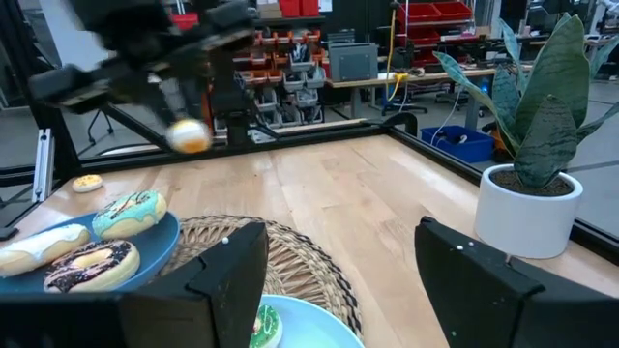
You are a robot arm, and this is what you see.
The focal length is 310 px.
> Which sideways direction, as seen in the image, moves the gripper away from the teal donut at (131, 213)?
Right.
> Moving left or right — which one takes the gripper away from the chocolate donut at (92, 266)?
Right.
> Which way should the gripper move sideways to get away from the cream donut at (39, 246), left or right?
Right.
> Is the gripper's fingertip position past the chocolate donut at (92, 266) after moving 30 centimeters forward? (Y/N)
Y.
